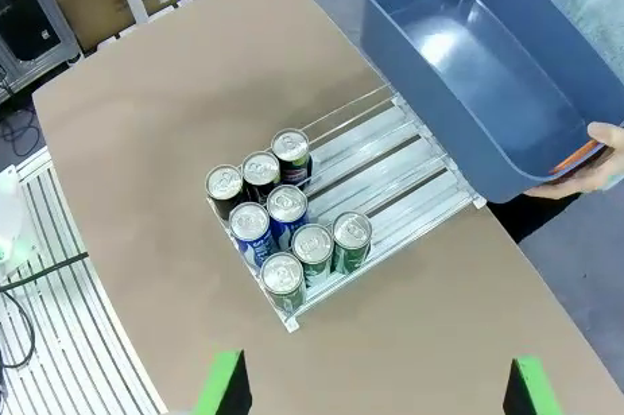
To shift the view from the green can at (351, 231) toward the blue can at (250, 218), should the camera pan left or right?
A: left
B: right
A: left

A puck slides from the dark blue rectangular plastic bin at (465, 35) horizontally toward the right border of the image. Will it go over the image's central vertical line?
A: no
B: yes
A: no

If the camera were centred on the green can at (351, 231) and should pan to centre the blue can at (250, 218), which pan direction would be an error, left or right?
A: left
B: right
B: right

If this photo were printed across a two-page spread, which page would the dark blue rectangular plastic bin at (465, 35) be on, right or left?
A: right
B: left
A: right

